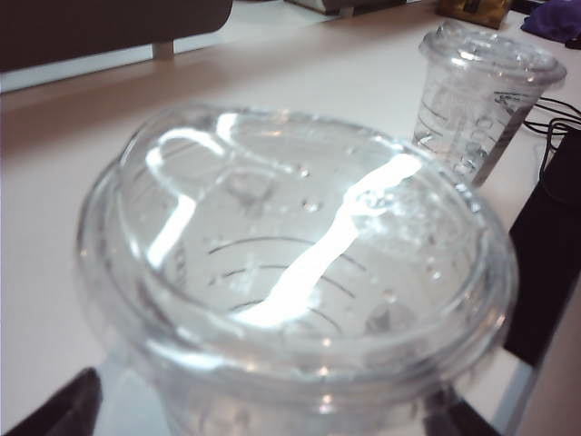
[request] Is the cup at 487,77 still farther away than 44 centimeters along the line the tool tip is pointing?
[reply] Nope
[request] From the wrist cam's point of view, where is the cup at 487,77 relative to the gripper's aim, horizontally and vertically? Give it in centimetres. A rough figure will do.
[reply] 13 right, 3 up
